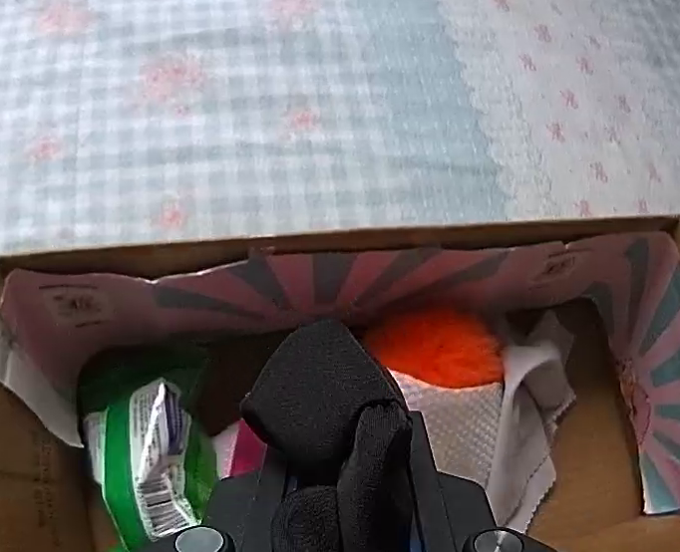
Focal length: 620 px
What's the camera depth reading for the surface at (343, 204)? Report lengths in cm. 36 centimeters.
Please determine whether the surface at (141, 190) is closer to the camera than the surface at (35, 481). No.
For this image, determine the depth of the surface at (271, 534). Report lengths in cm. 8 centimeters from the camera.
If you measured from the camera, would the surface at (90, 530) or the surface at (297, 209) be closer? It looks like the surface at (90, 530) is nearer.
What's the range from the camera to the surface at (28, 299)? Report lengths in cm. I'd say 23 centimeters.
